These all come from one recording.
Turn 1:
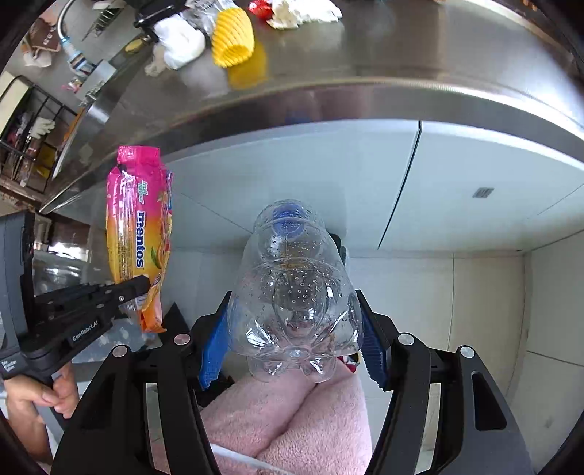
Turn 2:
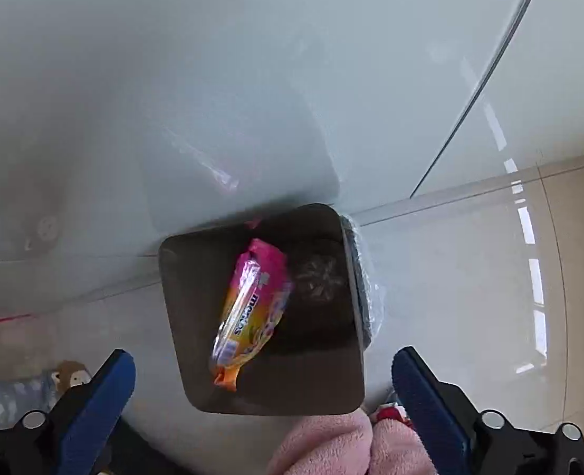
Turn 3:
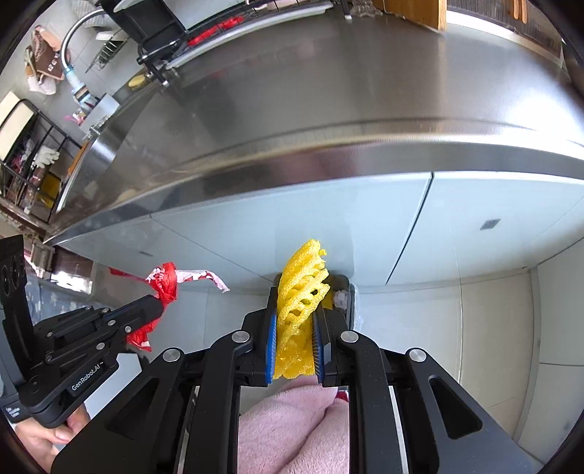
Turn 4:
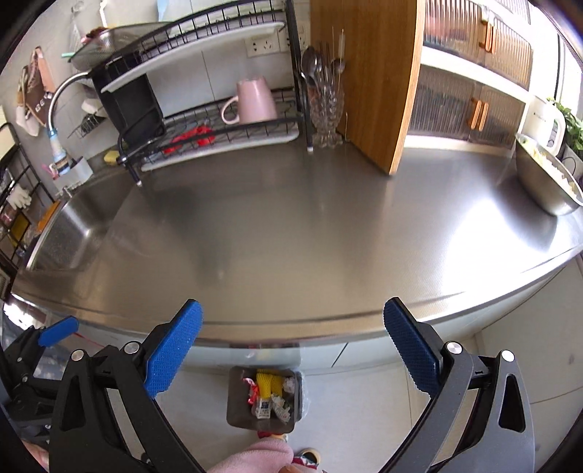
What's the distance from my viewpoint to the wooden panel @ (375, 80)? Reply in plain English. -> The camera is separated from the wooden panel @ (375, 80) by 27.3 centimeters.
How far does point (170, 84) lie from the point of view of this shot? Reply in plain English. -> The distance from the camera to point (170, 84) is 45.7 centimeters.
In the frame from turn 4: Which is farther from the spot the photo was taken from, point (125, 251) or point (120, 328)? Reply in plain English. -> Of point (125, 251) and point (120, 328), the more remote from the camera is point (125, 251).
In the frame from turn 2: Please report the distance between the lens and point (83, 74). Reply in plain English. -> The camera sees point (83, 74) at a depth of 7.1 centimeters.
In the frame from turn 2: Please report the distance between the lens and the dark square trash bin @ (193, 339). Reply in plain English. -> Along the camera's viewing axis, the dark square trash bin @ (193, 339) is 34.9 centimeters out.
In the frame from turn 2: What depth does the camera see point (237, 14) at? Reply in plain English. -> Measured from the camera, point (237, 14) is 7.2 centimeters away.
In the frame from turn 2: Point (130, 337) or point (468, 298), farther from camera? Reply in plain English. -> When point (130, 337) and point (468, 298) are compared by camera distance, the farther is point (130, 337).
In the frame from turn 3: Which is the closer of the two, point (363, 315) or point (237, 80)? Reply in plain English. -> From the camera's viewpoint, the closer of point (363, 315) and point (237, 80) is point (237, 80).
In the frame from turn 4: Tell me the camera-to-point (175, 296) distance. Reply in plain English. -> The z-distance from the camera to point (175, 296) is 25.1 centimeters.
